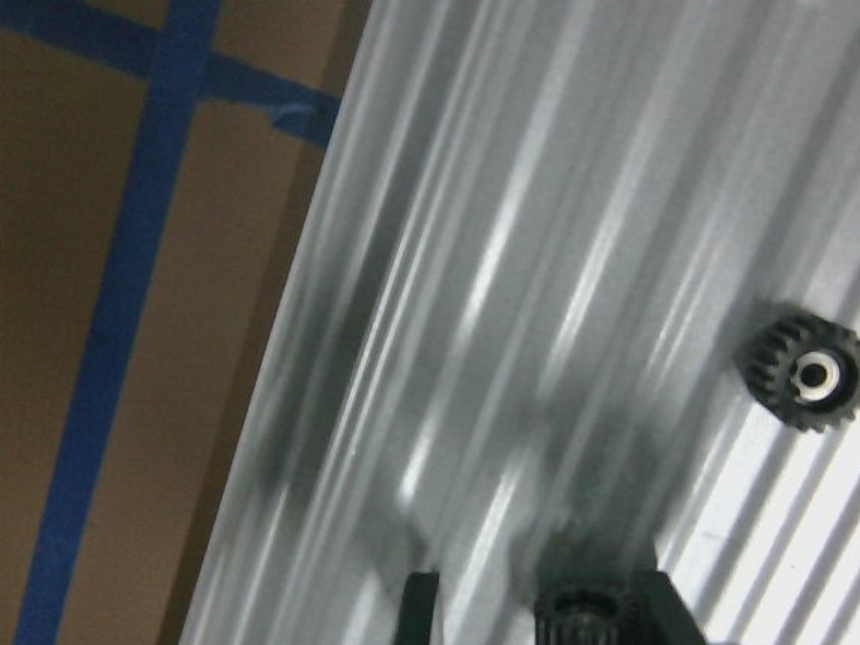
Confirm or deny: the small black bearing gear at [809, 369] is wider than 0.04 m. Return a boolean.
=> False
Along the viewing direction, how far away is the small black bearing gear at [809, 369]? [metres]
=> 0.135
